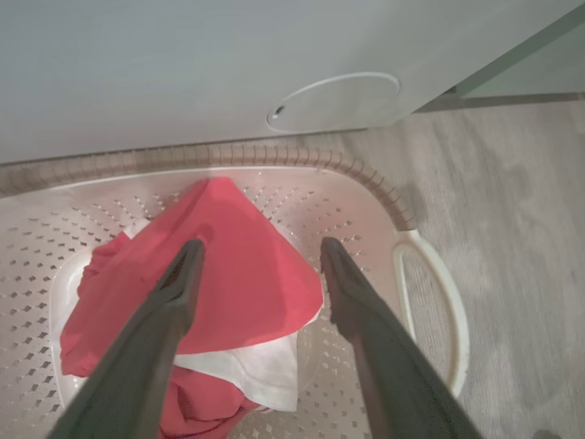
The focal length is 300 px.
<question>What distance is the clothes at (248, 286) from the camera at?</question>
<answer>20.7 cm</answer>
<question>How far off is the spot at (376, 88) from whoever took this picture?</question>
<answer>22.4 cm</answer>
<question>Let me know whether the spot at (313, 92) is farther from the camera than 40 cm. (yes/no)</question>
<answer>no</answer>
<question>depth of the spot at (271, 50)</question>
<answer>15.4 cm</answer>
